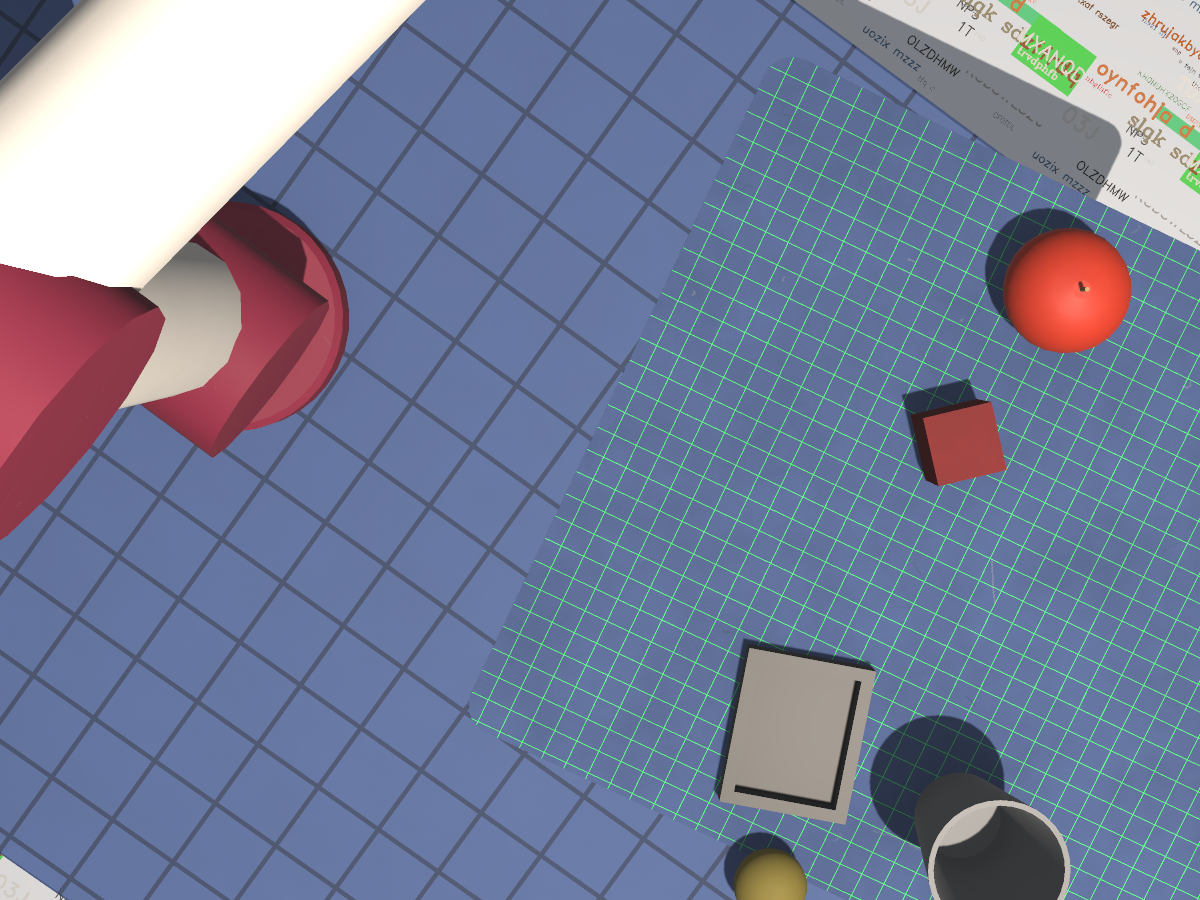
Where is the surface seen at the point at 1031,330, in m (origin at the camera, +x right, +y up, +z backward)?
(0.241, 0.067, -1.015)

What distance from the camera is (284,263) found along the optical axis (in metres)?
1.023

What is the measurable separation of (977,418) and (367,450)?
1.156 ft

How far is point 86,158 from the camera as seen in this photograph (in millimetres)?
547

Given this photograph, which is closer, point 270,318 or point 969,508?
point 270,318

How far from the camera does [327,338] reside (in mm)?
1026

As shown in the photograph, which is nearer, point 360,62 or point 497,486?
point 360,62

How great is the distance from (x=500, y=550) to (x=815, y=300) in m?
0.236

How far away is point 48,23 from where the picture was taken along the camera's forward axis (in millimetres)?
1047

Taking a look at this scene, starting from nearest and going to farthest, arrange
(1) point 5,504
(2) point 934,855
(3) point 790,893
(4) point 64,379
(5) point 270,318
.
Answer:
(4) point 64,379 → (1) point 5,504 → (5) point 270,318 → (2) point 934,855 → (3) point 790,893

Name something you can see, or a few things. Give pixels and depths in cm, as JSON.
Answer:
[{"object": "tray", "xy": [796, 734], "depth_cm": 107.5}, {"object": "block", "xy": [958, 442], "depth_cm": 102.6}]

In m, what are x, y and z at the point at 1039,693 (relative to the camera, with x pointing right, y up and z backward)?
(0.261, -0.144, -1.077)

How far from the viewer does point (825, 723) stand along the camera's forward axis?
107.4 cm

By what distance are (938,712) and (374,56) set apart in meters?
0.507

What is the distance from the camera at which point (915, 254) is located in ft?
3.473

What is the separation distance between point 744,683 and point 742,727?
0.026 m

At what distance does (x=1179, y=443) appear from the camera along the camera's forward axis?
42.01 inches

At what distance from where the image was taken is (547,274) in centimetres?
105.9
